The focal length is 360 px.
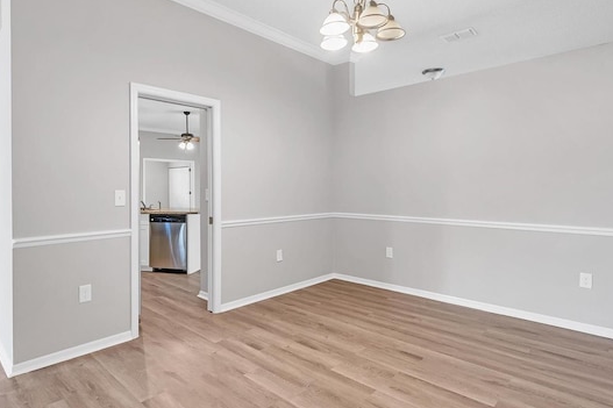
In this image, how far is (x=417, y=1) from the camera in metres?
3.48

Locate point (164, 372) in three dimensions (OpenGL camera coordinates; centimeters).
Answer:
(-98, -116, -248)

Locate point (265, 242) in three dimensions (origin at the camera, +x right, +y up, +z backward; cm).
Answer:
(-47, -44, -417)

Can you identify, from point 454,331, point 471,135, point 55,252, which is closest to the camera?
point 55,252

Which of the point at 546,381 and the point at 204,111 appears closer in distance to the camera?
the point at 546,381

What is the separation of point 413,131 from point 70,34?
3518mm

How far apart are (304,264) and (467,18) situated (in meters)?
3.32

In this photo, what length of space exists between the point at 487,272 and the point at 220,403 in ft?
9.76

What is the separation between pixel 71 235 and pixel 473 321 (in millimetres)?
3581

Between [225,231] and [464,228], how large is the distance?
2570mm

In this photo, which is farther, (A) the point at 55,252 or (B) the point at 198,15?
(B) the point at 198,15

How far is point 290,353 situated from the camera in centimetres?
280

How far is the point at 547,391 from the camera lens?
7.71ft

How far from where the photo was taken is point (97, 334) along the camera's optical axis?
9.24 feet

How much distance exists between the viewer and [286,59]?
439 centimetres

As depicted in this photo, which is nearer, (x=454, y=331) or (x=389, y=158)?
(x=454, y=331)

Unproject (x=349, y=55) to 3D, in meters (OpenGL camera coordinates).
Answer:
(0.56, 1.96, -4.79)

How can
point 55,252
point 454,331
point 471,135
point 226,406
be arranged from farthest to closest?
1. point 471,135
2. point 454,331
3. point 55,252
4. point 226,406

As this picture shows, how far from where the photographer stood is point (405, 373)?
2.53 m

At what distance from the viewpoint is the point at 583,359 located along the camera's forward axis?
279 centimetres

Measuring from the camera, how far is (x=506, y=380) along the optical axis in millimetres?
2471

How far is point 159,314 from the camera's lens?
3610 mm

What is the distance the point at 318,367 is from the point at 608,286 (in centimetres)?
262
